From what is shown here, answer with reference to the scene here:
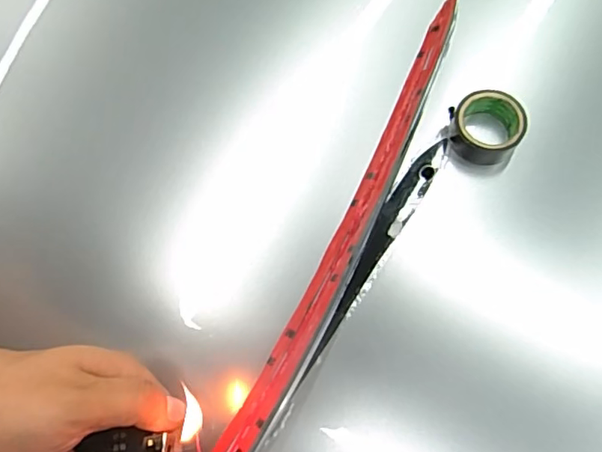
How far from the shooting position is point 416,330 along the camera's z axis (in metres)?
0.89

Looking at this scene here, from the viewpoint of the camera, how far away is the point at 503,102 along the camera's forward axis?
0.34 metres

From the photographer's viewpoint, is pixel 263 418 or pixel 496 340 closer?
pixel 263 418

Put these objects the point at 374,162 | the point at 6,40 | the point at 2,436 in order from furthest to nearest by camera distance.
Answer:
the point at 6,40 > the point at 374,162 > the point at 2,436

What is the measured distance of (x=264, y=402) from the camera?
29.7 centimetres

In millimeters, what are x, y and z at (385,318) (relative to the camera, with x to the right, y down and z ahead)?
(143, 156, 884)

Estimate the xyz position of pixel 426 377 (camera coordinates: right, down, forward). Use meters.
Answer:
(0.215, 0.259, 0.899)

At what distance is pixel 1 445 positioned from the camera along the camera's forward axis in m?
0.24

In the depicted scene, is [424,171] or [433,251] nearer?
[424,171]

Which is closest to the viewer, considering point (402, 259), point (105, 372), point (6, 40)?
point (105, 372)

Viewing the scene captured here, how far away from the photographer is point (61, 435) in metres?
0.25

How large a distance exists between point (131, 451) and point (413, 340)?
2.220 feet

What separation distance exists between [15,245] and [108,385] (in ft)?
5.17

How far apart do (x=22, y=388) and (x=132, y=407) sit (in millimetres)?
52

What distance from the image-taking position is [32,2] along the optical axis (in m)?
1.27

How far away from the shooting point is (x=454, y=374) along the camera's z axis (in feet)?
2.92

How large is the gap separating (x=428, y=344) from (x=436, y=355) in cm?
2.2

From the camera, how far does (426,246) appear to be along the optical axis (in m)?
0.87

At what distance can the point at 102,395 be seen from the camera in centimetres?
26.4

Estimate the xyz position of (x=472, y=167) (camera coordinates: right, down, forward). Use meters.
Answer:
(0.116, -0.040, 0.353)

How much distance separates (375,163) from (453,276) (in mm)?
606

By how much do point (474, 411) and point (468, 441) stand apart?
1.97 inches

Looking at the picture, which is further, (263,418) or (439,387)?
(439,387)
